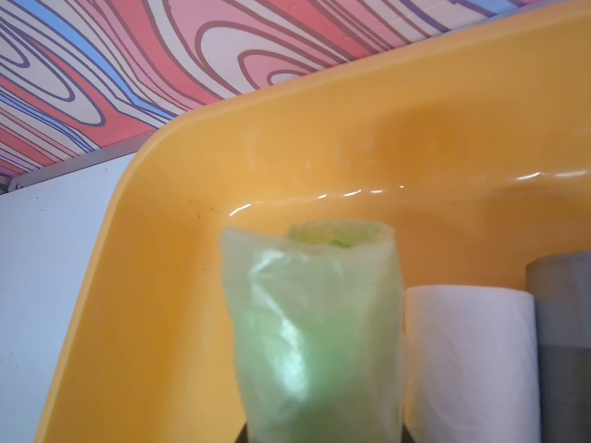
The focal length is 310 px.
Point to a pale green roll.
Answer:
(315,349)

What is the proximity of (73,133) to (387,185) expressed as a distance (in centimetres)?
38.1

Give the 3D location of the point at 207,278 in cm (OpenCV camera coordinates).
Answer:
(-6.1, 3.8, 22.2)

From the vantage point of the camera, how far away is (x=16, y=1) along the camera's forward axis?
0.259 meters

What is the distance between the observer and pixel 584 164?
0.425ft

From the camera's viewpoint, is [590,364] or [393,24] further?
[393,24]

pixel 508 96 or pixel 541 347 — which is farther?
pixel 508 96

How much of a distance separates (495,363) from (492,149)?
89mm

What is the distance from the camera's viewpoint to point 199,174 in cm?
19.9

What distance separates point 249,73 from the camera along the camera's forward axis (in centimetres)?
28.7

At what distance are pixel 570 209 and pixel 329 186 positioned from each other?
0.392ft

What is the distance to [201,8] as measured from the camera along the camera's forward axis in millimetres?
245

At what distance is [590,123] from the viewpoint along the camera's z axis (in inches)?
4.56

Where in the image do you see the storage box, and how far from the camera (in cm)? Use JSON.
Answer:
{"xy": [467, 133], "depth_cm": 13.5}

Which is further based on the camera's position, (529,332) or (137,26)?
(137,26)

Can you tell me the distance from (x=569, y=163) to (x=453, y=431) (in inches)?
4.72

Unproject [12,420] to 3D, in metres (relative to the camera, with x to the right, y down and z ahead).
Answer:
(-0.244, 0.162, 0.280)

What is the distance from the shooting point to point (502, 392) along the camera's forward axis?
9.3cm

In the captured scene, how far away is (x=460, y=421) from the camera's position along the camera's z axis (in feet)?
0.311
